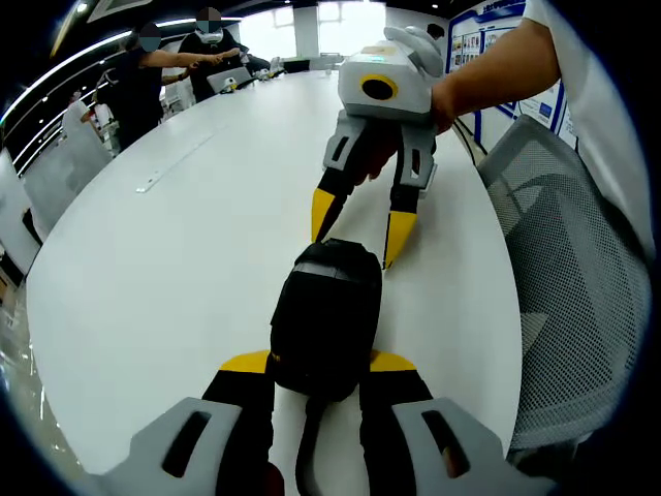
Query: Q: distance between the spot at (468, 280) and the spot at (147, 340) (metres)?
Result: 0.312 m
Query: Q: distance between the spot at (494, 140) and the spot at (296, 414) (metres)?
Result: 2.929 m
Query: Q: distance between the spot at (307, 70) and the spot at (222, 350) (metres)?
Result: 1.998 m
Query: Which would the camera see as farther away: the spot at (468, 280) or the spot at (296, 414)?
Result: the spot at (468, 280)
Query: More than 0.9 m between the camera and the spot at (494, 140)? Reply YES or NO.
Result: YES
